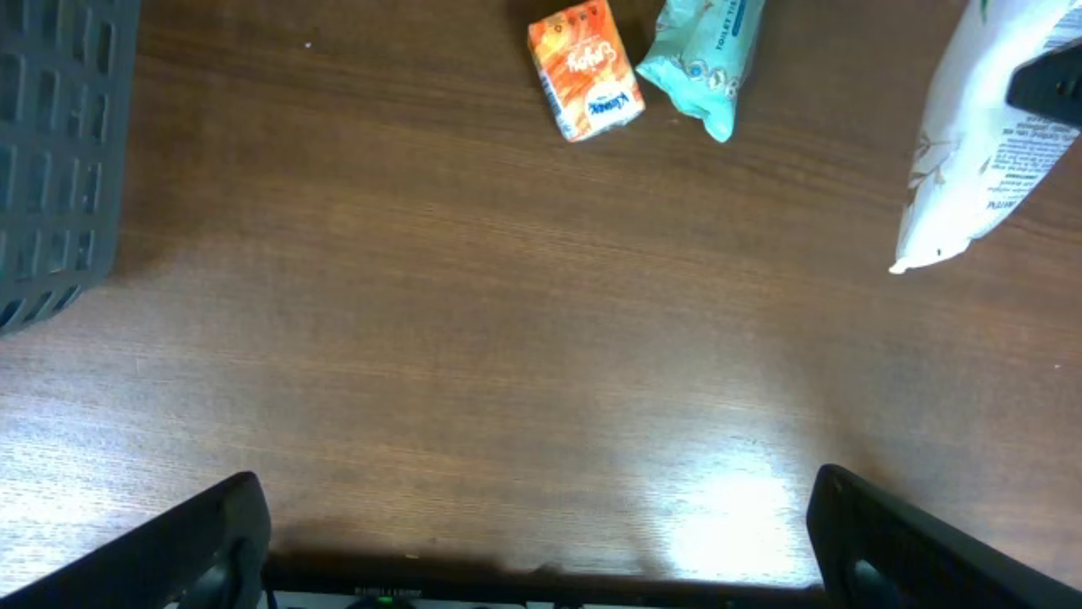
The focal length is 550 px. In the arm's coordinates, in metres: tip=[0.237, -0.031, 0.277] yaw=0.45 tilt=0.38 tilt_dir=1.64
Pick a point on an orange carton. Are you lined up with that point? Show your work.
Orange carton: pixel (577, 48)
Spot straight below the gripper: (479, 312)
Offset right in the picture ≈ 0.060 m
Offset up in the picture ≈ 0.169 m
Picture right, in the arm's axes = (cos(yaw), sin(yaw)) = (cos(0.45), sin(0.45)) = (0.900, 0.435)
Picture up, in the arm's axes = (-sin(yaw), cos(yaw)) = (-0.435, 0.900)
Move = offset right × picture right + offset up × picture up = 0.060 × (0.900, 0.435) + 0.169 × (-0.435, 0.900) = (-0.020, 0.178) m
New position = tip + move = (0.237, -0.031) + (-0.020, 0.178) = (0.217, 0.147) m
Length of the move = √((-0.020)² + 0.178²) = 0.179 m
Lined up (within 0.02 m)? 0.179 ≥ 0.02, so no
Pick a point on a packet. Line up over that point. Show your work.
Packet: pixel (697, 65)
Spot straight below the gripper: (479, 312)
Offset right in the picture ≈ 0.133 m
Offset up in the picture ≈ 0.158 m
Picture right, in the arm's axes = (cos(yaw), sin(yaw)) = (cos(0.45), sin(0.45)) = (0.900, 0.435)
Picture up, in the arm's axes = (-sin(yaw), cos(yaw)) = (-0.435, 0.900)
Move = offset right × picture right + offset up × picture up = 0.133 × (0.900, 0.435) + 0.158 × (-0.435, 0.900) = (0.051, 0.200) m
New position = tip + move = (0.237, -0.031) + (0.051, 0.200) = (0.288, 0.169) m
Length of the move = √(0.051² + 0.200²) = 0.206 m
Already lined up (within 0.02 m)? 0.206 ≥ 0.02, so no
